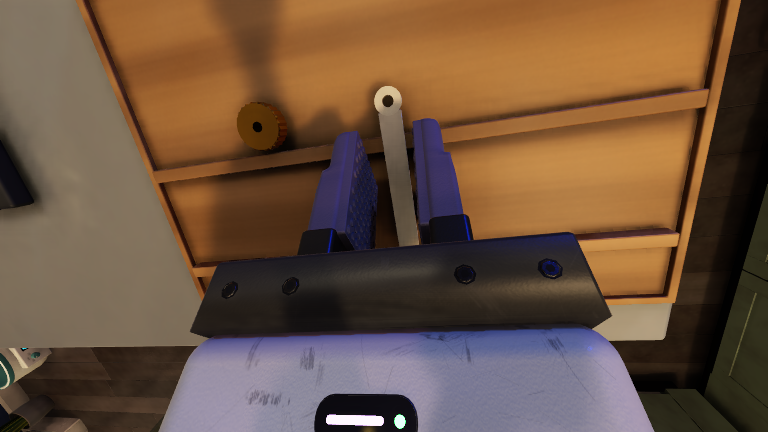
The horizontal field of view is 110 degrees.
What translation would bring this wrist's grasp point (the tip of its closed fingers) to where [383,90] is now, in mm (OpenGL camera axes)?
(-4, 36, -9)

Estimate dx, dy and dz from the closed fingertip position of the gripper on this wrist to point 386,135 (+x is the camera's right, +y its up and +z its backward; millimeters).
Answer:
(-3, 16, -16)

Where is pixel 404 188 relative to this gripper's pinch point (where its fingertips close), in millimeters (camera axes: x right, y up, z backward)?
(7, -12, -24)

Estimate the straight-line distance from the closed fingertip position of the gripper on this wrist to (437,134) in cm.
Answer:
3.0

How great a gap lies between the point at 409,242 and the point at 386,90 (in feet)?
0.276

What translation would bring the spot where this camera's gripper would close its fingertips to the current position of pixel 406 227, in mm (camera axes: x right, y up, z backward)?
(9, -34, -31)

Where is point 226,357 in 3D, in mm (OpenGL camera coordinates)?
(-36, -32, -62)

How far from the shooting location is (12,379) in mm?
1546

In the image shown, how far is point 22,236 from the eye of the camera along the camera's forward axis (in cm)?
23.2

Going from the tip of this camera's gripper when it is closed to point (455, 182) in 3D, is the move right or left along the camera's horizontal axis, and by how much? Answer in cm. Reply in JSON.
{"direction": "right", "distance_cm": 1.9}

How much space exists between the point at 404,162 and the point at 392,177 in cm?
1.1

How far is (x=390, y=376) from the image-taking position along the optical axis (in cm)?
5.2

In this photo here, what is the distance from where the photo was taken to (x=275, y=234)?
0.614 ft

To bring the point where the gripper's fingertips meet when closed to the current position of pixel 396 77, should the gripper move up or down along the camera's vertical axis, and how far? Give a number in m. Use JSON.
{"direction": "up", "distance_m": 0.047}

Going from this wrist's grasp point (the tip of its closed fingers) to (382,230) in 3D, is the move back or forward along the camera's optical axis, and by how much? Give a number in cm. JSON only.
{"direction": "forward", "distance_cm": 4.7}

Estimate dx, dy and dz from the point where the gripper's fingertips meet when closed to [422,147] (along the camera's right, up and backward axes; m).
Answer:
(0.010, -0.002, 0.028)

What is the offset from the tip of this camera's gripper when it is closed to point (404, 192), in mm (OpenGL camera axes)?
(7, -14, -25)

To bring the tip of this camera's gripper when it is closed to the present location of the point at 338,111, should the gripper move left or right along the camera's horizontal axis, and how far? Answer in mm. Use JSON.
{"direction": "left", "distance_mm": 30}

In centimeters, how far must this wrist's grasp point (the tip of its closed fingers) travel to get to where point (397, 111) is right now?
2.9
